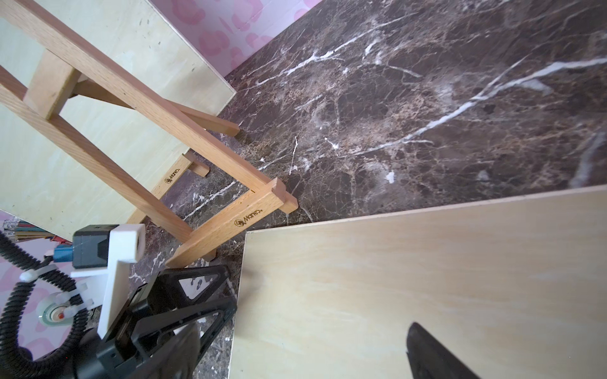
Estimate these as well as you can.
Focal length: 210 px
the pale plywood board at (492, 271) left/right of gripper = Right.
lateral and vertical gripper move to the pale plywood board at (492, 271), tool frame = Right 12.6 centimeters / down 2.1 centimeters.
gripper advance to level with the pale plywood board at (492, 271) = 4.2 centimeters.
